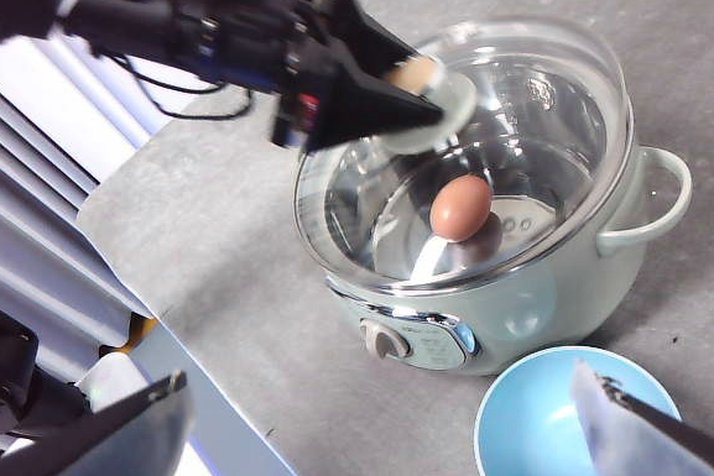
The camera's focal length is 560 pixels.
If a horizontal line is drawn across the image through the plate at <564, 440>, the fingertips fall above it.
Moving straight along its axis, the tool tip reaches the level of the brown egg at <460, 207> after 30.2 cm.
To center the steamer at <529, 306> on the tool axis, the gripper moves 8.8 cm to the right and 6.9 cm down.
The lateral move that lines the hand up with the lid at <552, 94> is 12.3 cm to the right.
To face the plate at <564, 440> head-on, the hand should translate 12.0 cm to the right and 16.8 cm down.
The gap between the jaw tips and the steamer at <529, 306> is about 23.1 cm.
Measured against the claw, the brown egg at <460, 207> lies right.
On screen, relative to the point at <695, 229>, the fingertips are lower.
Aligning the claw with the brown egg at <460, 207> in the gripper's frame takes 5.6 cm to the right and 3.0 cm down.
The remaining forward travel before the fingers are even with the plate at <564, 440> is 19.9 cm.
